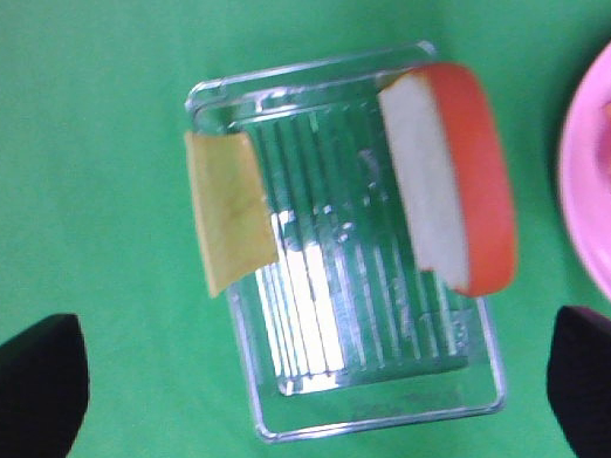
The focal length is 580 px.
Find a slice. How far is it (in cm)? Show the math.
Pixel: (451, 171)
Edge pixels: (426, 67), (479, 294)
Size in pixels = sqrt((479 - 426)**2 + (294 - 67)**2) = 233 px
Real size ~ 9.3 cm
Distance = focal length * real size / size in pixels = 580 * 9.3 / 233 = 23.2 cm
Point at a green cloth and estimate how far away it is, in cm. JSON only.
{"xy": [79, 46], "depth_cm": 36.2}
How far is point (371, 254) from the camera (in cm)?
35.2
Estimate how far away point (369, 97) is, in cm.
35.1
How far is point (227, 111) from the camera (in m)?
0.352
